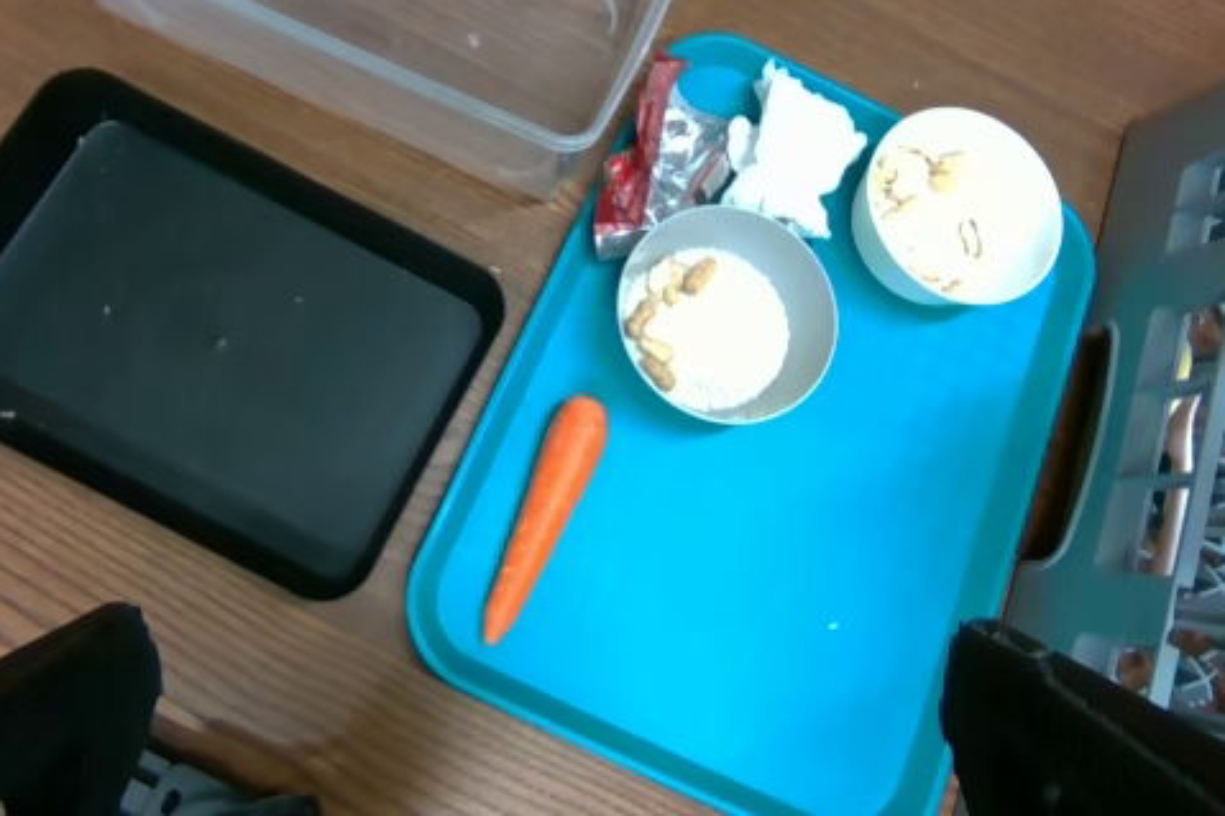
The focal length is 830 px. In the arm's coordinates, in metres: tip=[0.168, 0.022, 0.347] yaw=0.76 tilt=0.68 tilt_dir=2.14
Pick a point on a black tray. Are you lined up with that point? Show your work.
Black tray: at (159, 313)
Going straight down, the gripper lands at: (445, 562)
Offset right in the image ≈ -0.157 m
Offset up in the image ≈ 0.128 m
Image right, in the arm's axes = (cos(yaw), sin(yaw)) = (cos(0.76), sin(0.76)) = (0.725, 0.689)
Image up, in the arm's axes = (-sin(yaw), cos(yaw)) = (-0.689, 0.725)
Move = offset right × image right + offset up × image up = -0.157 × (0.725, 0.689) + 0.128 × (-0.689, 0.725) = (-0.202, -0.015) m
New position = tip + move = (0.168, 0.022) + (-0.202, -0.015) = (-0.034, 0.007) m
Length of the move = √((-0.202)² + (-0.015)²) = 0.203 m
Lined up (within 0.02 m)? 0.203 ≥ 0.02, so no
